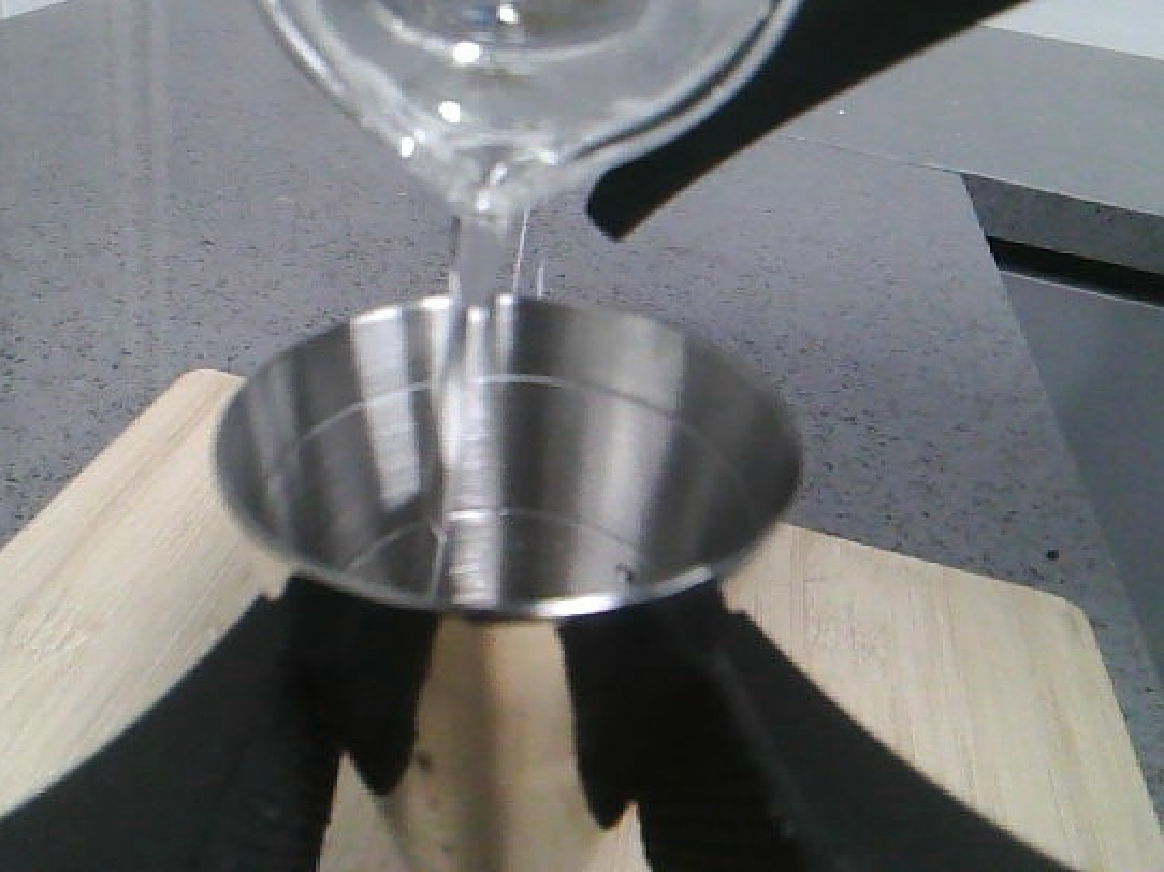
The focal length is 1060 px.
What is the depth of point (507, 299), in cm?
10.8
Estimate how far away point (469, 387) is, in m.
0.11
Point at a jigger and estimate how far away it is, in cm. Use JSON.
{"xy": [484, 651], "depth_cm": 6.9}
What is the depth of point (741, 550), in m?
0.08
